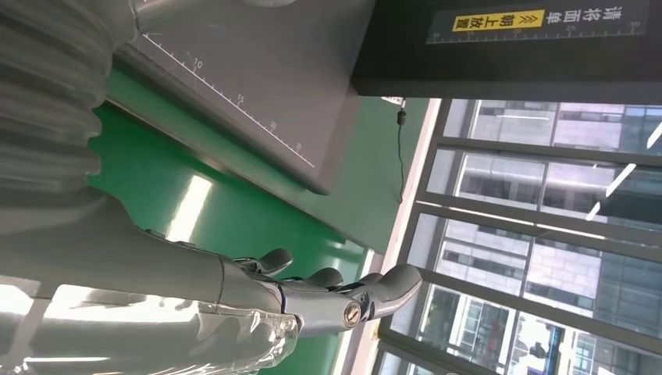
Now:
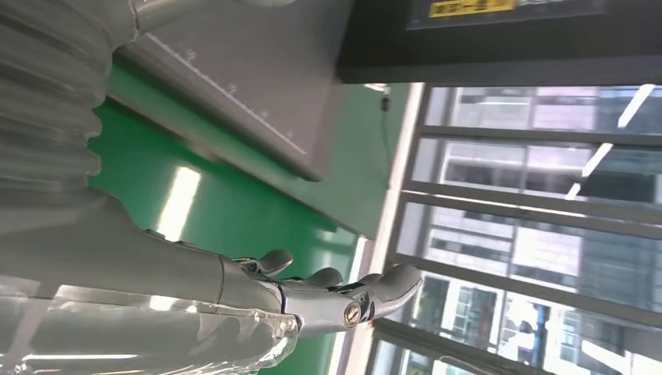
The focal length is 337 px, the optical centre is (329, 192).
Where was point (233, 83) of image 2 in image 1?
[240, 94]
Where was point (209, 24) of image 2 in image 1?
[219, 33]
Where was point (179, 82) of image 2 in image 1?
[185, 92]
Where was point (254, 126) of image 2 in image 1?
[261, 138]
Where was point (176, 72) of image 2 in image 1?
[181, 81]
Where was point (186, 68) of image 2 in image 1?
[192, 77]
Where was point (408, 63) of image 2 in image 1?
[427, 78]
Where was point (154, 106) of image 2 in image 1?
[159, 115]
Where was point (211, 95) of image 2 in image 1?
[218, 106]
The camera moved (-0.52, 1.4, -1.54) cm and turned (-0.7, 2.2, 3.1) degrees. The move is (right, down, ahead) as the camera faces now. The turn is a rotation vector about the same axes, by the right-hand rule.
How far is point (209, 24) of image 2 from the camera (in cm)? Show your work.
In image 1: (219, 33)
Lens distortion: small
Corrected for the turn = (219, 33) rotated by (0.7, -2.2, -3.1) degrees = (195, 32)
Parallax in x = 195 - 209 = -14 px
Pixels from centre = 195 - 329 = -134 px
Depth = (focal length * move right - pixels from centre * move ahead) / parallax = (337 * (-0.52) - (-134) * (-1.54)) / (-14) = (-175.24 - 206.36) / (-14) = -381.6 / (-14) = 27.3 cm
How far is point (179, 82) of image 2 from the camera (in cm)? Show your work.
In image 1: (185, 92)
Lens distortion: small
Corrected for the turn = (185, 92) rotated by (0.7, -2.2, -3.1) degrees = (163, 94)
Parallax in x = 163 - 179 = -16 px
Pixels from centre = 163 - 329 = -166 px
Depth = (focal length * move right - pixels from centre * move ahead) / parallax = (337 * (-0.52) - (-166) * (-1.54)) / (-16) = (-175.24 - 255.64) / (-16) = -430.88 / (-16) = 26.9 cm
